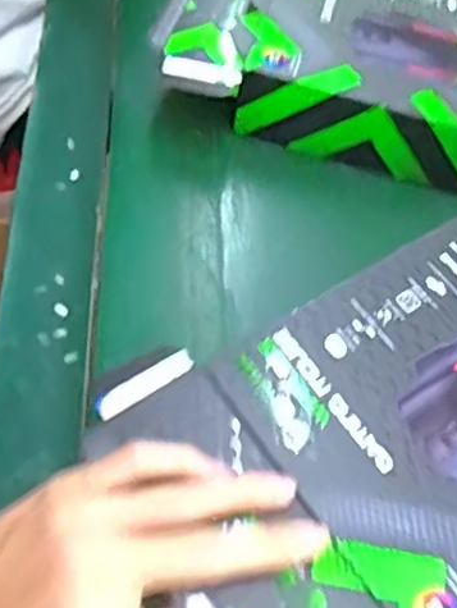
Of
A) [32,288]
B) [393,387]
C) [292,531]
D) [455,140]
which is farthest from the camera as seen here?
[455,140]

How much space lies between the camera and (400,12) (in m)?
0.505

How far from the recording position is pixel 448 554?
11.57 inches

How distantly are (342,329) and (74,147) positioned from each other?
0.227m

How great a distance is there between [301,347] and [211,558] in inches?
4.26

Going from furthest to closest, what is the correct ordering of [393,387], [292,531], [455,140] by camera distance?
[455,140]
[393,387]
[292,531]

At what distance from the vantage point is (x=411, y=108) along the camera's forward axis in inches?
17.83

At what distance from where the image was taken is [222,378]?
1.092 feet

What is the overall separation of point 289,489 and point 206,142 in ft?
0.892

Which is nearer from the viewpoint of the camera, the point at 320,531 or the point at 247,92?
the point at 320,531

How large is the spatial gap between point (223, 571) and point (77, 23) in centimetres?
42.2

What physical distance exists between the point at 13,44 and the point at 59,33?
23.2 cm

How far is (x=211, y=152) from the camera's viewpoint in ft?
1.631

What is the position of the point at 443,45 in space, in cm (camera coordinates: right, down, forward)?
(14.5, -17.4, 49.2)

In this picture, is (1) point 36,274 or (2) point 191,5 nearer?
(1) point 36,274

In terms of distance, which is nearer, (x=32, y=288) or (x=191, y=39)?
(x=32, y=288)

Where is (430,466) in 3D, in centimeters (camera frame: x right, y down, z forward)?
(8.7, 7.0, 31.3)

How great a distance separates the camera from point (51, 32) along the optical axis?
53.7 cm

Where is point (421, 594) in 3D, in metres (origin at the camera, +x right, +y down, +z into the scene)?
(0.076, 0.114, 0.284)

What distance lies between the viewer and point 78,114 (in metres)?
0.488

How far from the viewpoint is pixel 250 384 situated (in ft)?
1.086

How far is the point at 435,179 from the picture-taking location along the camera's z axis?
0.476 m

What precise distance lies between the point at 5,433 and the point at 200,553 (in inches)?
5.39
